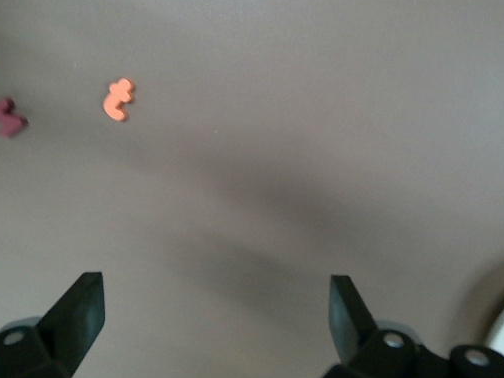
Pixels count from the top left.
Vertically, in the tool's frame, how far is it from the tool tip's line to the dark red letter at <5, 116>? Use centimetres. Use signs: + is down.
-6.4
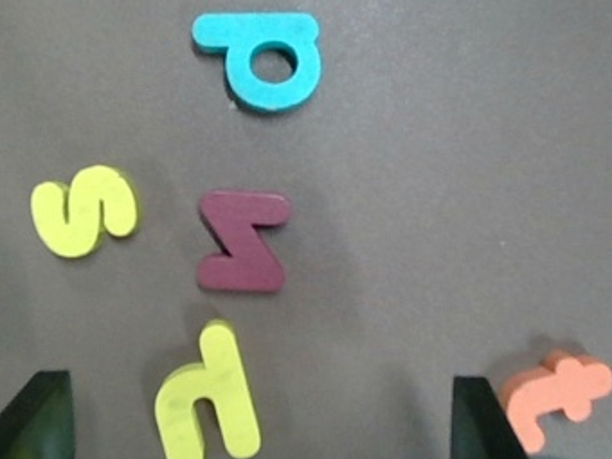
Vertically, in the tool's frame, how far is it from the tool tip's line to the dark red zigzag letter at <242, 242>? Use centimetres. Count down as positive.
-3.4
